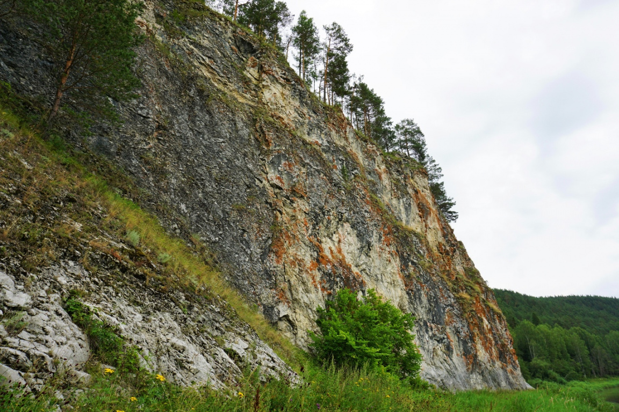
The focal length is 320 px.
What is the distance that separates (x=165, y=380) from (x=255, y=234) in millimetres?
10342

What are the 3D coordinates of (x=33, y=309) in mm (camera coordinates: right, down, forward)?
(-3139, 1180, 3617)

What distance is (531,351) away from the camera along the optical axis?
66.7m

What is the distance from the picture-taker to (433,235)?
3152 cm

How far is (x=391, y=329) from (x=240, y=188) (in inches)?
362

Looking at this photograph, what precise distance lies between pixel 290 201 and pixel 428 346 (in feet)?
45.4

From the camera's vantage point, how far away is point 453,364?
73.7 ft

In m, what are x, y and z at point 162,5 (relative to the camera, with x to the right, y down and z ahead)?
(-8.28, -11.26, 17.88)

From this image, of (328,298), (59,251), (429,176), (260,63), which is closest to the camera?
(59,251)

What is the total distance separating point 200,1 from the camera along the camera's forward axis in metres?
20.7

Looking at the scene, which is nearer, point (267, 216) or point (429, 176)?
point (267, 216)

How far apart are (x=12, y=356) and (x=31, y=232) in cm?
252

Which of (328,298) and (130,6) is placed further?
(328,298)

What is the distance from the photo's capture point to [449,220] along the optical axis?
44.3m

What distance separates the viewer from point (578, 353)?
75688mm

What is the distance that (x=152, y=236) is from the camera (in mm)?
8727

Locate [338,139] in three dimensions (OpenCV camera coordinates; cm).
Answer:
(233, -533, 2538)

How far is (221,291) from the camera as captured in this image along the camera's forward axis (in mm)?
9805

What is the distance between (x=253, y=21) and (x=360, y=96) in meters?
14.9

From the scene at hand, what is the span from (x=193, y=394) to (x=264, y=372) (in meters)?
2.53

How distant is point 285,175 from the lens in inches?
691

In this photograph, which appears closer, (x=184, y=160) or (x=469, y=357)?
(x=184, y=160)

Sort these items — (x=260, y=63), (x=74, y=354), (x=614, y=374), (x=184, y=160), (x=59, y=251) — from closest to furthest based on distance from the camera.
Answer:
(x=74, y=354)
(x=59, y=251)
(x=184, y=160)
(x=260, y=63)
(x=614, y=374)
